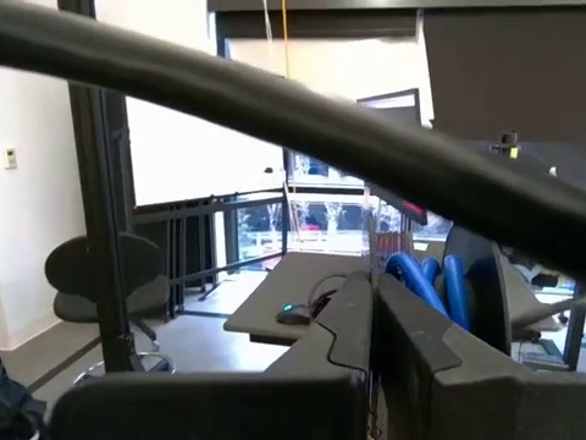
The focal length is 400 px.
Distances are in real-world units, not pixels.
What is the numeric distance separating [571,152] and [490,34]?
1.162m

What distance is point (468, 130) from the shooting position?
10.325ft

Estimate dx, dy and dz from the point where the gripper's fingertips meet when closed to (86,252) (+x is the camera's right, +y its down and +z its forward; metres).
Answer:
(-0.832, 0.109, 1.530)

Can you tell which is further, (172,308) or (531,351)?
(172,308)

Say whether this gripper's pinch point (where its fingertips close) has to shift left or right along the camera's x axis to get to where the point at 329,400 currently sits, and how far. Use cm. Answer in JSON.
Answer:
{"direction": "left", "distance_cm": 1.9}

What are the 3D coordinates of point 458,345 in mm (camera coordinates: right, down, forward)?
(27, 20, 61)

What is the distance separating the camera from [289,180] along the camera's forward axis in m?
3.580

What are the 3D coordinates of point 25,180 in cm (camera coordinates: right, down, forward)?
(-175.6, -26.1, 277.7)

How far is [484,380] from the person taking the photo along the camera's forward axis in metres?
0.040

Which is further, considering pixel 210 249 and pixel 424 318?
pixel 210 249

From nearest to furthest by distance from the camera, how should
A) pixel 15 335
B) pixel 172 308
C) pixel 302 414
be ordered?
pixel 302 414 → pixel 15 335 → pixel 172 308

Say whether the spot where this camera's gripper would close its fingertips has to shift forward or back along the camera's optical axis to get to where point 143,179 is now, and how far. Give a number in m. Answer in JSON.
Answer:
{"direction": "forward", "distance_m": 2.643}

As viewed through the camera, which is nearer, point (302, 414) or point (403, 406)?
point (302, 414)

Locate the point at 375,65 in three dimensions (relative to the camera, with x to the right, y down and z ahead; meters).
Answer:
(0.699, -1.303, 3.261)

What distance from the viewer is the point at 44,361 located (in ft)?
8.730

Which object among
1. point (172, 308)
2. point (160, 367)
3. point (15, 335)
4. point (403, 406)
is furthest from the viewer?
point (172, 308)

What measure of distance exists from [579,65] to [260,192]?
276.9 centimetres

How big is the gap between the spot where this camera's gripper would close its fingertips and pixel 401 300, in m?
0.025

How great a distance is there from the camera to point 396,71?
3.231m

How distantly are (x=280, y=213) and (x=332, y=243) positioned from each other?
0.553m

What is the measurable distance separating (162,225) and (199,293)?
31.95 inches

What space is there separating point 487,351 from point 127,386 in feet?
0.169

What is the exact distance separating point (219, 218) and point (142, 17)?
1.556 m

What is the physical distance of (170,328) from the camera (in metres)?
3.037

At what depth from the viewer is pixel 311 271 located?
4.544ft

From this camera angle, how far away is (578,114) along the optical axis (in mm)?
2912

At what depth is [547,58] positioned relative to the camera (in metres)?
2.898
